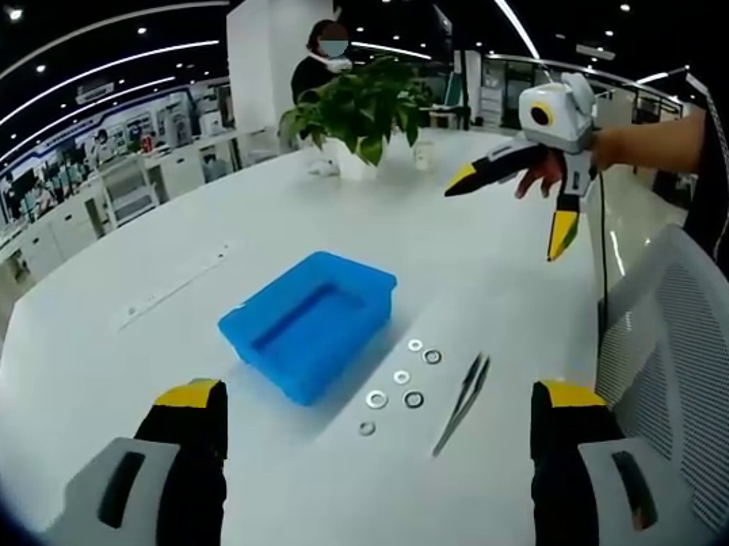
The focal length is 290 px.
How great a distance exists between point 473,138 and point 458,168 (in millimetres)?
693

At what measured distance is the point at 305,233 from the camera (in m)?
0.526

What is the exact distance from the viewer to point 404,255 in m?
0.441

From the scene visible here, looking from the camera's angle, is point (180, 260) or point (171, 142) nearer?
point (180, 260)

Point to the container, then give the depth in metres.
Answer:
(308, 323), 0.332 metres

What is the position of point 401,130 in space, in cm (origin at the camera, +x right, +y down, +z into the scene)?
(8.9, -34.6, 63.3)

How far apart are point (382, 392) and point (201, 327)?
9.84 inches

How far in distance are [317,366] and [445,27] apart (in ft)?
7.084

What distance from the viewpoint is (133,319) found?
341mm

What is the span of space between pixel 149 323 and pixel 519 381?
0.485m

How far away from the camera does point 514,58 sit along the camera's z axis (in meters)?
3.809

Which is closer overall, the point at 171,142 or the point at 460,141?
the point at 460,141

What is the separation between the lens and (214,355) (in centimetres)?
29.4

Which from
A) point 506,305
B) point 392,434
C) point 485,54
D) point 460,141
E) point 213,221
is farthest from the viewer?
point 485,54

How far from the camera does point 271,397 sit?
0.826 feet

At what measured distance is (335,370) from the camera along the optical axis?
0.263 meters

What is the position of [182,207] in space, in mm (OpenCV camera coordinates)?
(-562, -190, 735)

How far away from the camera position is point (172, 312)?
357 millimetres
